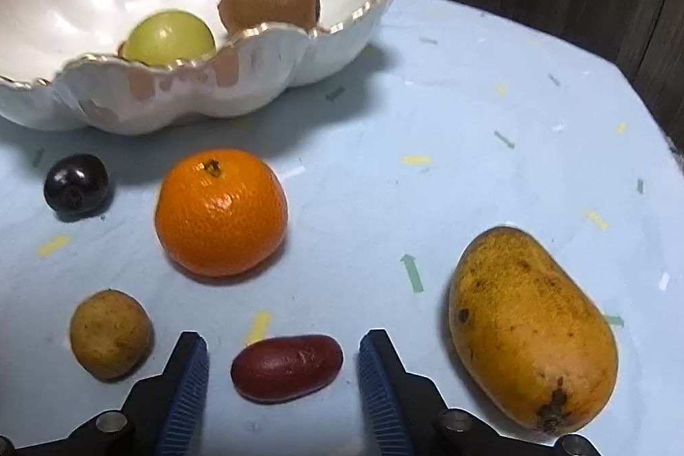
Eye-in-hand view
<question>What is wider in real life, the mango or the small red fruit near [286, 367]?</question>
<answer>The mango</answer>
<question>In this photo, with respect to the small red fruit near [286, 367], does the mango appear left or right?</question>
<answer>Right</answer>
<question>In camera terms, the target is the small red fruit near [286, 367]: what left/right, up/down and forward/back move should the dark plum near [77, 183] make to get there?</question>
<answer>Right 3.4 inches, down 2.3 inches, back 1.7 inches</answer>
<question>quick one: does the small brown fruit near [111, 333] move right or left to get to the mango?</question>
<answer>Right</answer>
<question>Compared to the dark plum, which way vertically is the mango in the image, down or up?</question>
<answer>Down</answer>
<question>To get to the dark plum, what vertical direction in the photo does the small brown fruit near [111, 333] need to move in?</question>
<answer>Up</answer>
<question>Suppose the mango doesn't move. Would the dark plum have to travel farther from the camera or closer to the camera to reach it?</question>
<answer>Closer</answer>
